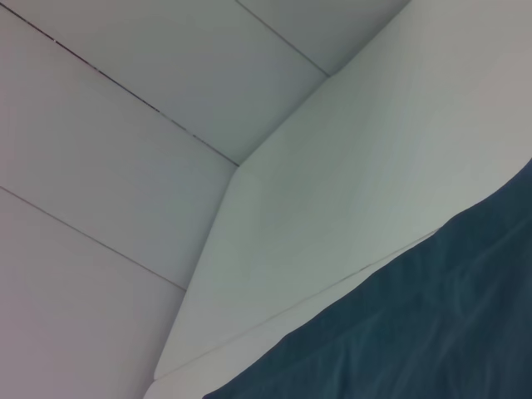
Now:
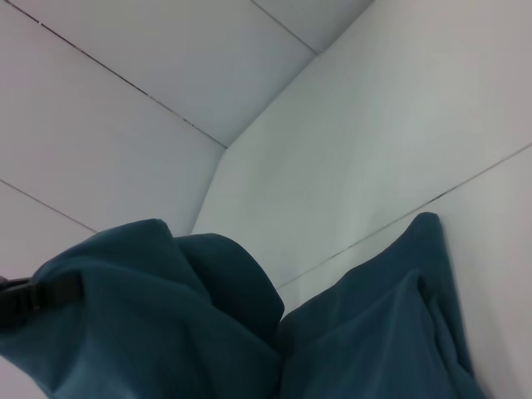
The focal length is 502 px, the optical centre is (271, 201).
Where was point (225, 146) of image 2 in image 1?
[237, 164]
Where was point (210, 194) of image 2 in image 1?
[220, 211]
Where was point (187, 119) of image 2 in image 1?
[199, 137]
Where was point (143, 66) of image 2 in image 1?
[157, 85]
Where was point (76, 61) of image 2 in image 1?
[92, 79]
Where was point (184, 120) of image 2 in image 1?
[196, 137]
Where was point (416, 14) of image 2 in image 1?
[427, 41]
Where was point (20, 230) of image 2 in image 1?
[33, 245]
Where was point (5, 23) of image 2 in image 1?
[23, 42]
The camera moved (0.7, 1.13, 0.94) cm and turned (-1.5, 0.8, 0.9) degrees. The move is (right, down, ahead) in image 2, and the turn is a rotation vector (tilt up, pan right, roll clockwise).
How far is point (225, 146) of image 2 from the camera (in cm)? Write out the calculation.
In image 1: (237, 164)
Lens distortion: small
Without the rotation = (237, 164) rotated by (1.5, -0.8, -0.9) degrees = (229, 151)
Disparity in y = 151 - 146 = 5 px, too small to triangulate
Depth ~ 130.4 cm
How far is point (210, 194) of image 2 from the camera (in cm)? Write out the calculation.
In image 1: (220, 211)
Lens distortion: small
Without the rotation = (220, 211) rotated by (1.5, -0.8, -0.9) degrees = (213, 199)
Disparity in y = 199 - 194 = 5 px, too small to triangulate
Depth ~ 118.7 cm
